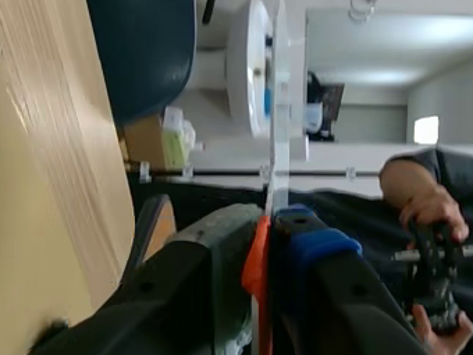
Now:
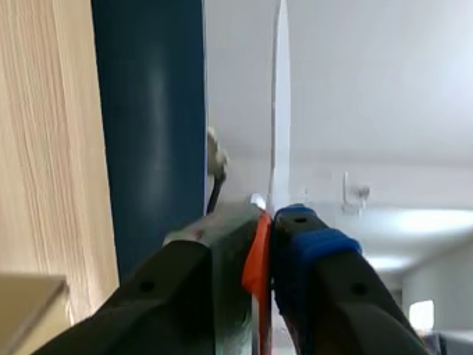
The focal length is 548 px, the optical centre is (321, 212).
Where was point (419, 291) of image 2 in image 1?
[425, 107]
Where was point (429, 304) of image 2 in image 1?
[434, 119]
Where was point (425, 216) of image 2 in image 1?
[436, 24]
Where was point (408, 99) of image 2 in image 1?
out of view
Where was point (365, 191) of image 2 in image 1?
out of view
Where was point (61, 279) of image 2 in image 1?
out of view
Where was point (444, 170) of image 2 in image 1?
out of view
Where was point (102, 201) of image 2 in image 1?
out of view
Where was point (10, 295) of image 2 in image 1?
out of view
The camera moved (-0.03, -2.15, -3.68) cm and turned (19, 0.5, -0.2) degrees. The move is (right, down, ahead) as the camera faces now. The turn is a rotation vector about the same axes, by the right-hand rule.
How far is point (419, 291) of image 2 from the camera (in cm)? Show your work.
Match in image 1: (425, 107)
Lens distortion: small
Corrected for the turn = (425, 107) rotated by (-19, -0.5, 0.2) degrees = (419, 291)
Parallax in x = 419 - 419 = 0 px, too small to triangulate
Depth ~ 330.4 cm
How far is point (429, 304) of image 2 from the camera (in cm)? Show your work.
Match in image 1: (434, 119)
Lens distortion: small
Corrected for the turn = (434, 119) rotated by (-19, -0.5, 0.2) degrees = (429, 303)
Parallax in y = 303 - 304 = -1 px, too small to triangulate
Depth ~ 316.4 cm
